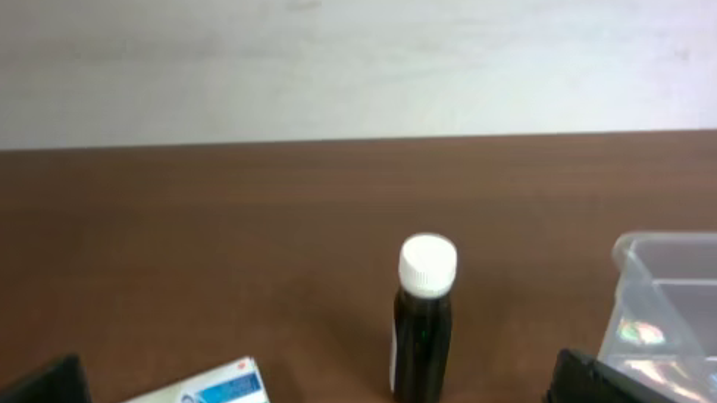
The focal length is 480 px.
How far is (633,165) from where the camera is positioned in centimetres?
57.3

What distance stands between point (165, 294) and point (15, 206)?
261mm

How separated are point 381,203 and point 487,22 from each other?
0.833 ft

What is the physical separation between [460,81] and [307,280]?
34.1 centimetres

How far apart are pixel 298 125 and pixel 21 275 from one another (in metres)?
0.358

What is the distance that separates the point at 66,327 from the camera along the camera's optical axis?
0.355 metres

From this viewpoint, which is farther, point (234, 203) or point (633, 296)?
point (234, 203)

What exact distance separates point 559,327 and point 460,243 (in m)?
0.115

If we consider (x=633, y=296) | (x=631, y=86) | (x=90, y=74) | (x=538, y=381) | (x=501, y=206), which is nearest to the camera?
(x=633, y=296)

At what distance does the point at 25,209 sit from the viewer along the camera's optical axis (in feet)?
1.633

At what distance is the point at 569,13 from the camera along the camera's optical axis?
56.9cm

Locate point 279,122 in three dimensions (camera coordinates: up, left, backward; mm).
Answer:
(103, 104, -625)

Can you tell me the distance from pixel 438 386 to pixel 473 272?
140 mm

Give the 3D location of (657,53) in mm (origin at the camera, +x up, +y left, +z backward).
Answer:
(177, -357, -598)

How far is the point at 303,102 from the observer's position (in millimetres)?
611

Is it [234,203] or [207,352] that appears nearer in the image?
[207,352]

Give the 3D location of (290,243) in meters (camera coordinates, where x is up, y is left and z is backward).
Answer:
(-0.040, 0.065, -0.447)

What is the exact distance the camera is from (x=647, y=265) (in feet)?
0.977

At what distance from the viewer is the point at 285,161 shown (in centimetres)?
58.7

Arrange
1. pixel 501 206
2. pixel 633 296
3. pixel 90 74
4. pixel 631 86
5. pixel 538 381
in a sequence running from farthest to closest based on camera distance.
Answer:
1. pixel 631 86
2. pixel 90 74
3. pixel 501 206
4. pixel 538 381
5. pixel 633 296

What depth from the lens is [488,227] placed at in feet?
1.545

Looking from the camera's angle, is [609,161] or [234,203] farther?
[609,161]

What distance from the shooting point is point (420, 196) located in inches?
20.42
